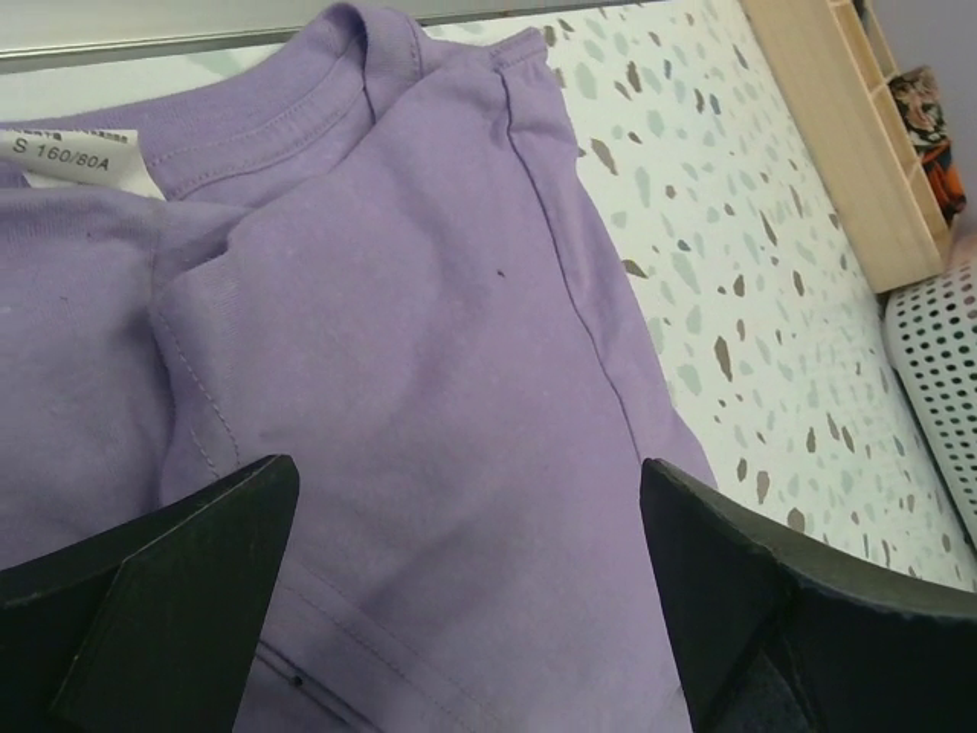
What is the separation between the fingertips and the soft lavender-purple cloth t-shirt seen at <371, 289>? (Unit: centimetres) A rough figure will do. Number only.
7

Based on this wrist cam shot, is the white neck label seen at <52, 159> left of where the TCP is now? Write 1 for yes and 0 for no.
1

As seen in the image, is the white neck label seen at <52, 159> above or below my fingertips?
above

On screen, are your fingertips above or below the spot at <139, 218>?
below

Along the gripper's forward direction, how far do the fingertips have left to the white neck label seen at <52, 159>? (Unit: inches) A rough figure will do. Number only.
2

